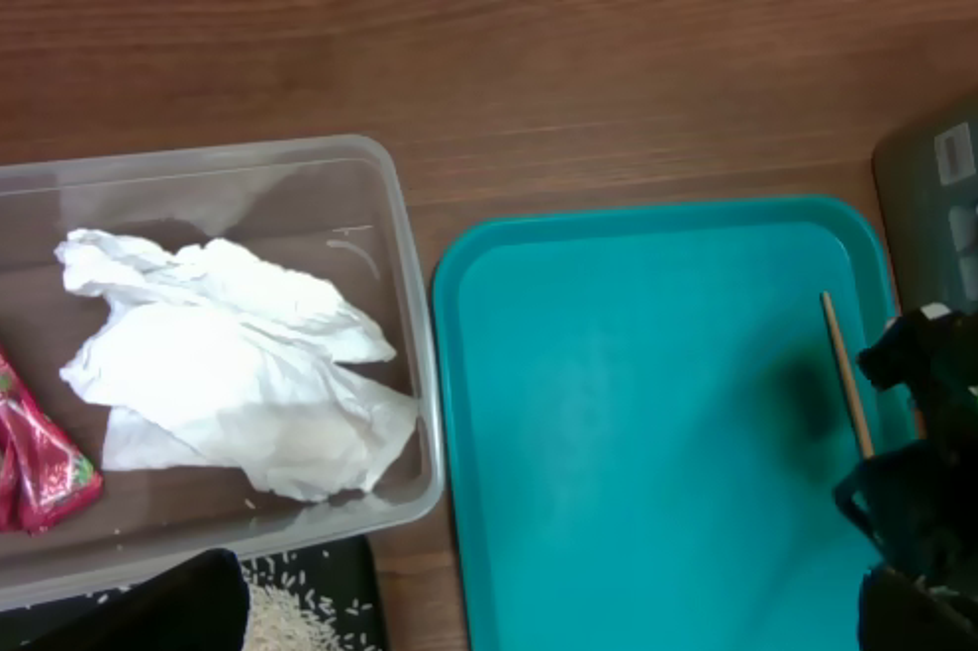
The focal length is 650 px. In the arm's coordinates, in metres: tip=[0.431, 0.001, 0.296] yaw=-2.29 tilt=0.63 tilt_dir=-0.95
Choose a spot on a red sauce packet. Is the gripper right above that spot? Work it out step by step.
Red sauce packet: at (10, 424)
Spot straight below the gripper: (470, 488)
Gap right in the image ≈ -0.237 m
Gap up in the image ≈ 0.031 m
Image right, in the arm's axes = (cos(yaw), sin(yaw)) = (cos(-2.29), sin(-2.29)) = (-0.659, -0.752)
Image up, in the arm's axes = (-sin(yaw), cos(yaw)) = (0.752, -0.659)
Move = gap right * image right + gap up * image up = -0.237 * (-0.659, -0.752) + 0.031 * (0.752, -0.659) = (0.179, 0.158) m
New position = tip + move = (0.431, 0.001) + (0.179, 0.158) = (0.610, 0.159) m
Distance to move = sqrt(0.179^2 + 0.158^2) = 0.239 m
Lined up (within 0.02 m)? 0.239 >= 0.02, so no
